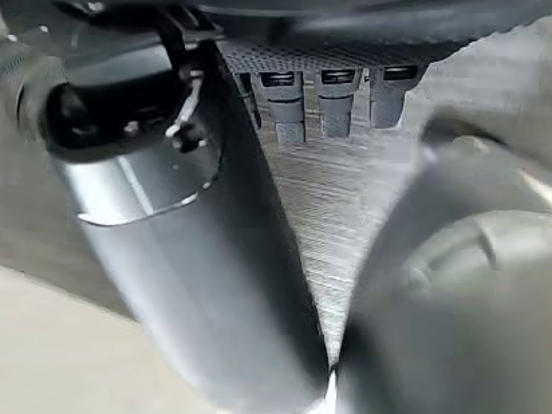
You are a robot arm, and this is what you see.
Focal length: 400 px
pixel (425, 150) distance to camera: 53.8 centimeters
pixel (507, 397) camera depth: 10.9 centimeters
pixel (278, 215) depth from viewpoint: 8.4 centimeters
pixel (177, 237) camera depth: 7.0 centimeters
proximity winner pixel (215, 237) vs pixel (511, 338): Pixel (215, 237)
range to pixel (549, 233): 15.0 centimeters
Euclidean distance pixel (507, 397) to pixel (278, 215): 8.1 centimeters
